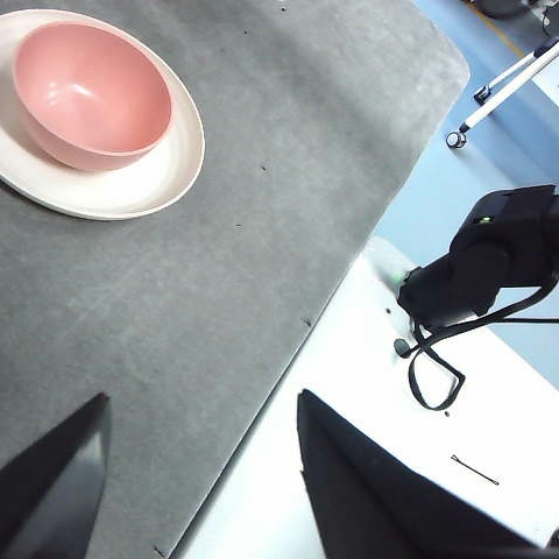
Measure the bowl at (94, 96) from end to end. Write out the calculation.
True span ≈ 11.8 cm
Opposite edges: (77, 23), (110, 169)
Span in pixels = √((110 - 77)² + (169 - 23)²) = 150 px
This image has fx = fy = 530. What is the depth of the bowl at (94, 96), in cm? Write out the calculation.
Depth = focal length · true span / span in pixels = 530 · 11.8 / 150 = 41.7 cm
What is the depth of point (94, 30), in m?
0.42
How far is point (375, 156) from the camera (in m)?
0.62
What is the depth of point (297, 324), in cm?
45.9
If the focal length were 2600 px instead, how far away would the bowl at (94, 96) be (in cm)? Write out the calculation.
Depth = focal length · true span / span in pixels = 2600 · 11.8 / 150 = 204.5 cm
